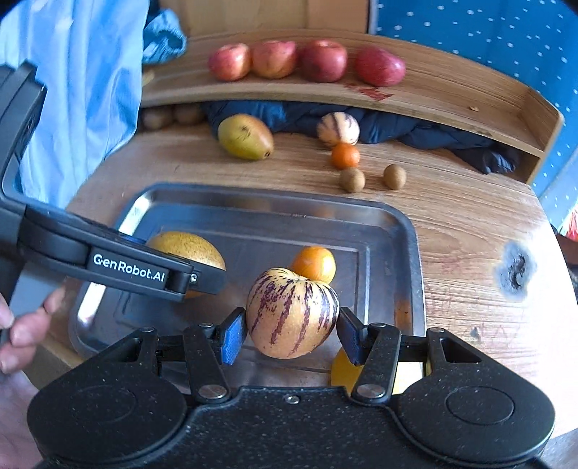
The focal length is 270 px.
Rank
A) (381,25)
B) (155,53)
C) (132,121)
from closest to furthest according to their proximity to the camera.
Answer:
1. (381,25)
2. (155,53)
3. (132,121)

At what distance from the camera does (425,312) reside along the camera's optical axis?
0.606 feet

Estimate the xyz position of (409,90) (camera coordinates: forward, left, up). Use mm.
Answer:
(309, -166, 225)

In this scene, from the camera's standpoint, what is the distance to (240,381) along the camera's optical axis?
173mm

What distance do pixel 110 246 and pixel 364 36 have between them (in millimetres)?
405

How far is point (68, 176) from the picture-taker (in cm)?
27.9

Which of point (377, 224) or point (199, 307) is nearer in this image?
point (199, 307)

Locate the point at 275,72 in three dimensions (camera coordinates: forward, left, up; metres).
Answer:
(0.306, 0.023, 0.236)

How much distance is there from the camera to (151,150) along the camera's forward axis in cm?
34.8

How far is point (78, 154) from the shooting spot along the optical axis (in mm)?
286

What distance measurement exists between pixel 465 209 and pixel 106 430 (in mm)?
339

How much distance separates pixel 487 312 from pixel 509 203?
0.180 meters

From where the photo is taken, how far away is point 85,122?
278 millimetres

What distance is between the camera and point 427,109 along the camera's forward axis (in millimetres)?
277

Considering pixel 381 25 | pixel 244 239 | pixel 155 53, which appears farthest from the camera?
pixel 155 53

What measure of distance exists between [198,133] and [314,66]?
0.197m

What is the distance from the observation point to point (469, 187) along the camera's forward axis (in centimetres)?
28.6

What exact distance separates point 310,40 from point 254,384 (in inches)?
16.78

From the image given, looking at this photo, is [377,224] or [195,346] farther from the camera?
[377,224]

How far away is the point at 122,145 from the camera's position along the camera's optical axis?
0.365 metres

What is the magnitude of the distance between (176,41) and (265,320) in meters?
0.436

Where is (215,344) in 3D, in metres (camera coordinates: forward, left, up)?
(0.096, 0.029, -0.037)

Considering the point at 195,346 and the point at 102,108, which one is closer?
the point at 195,346
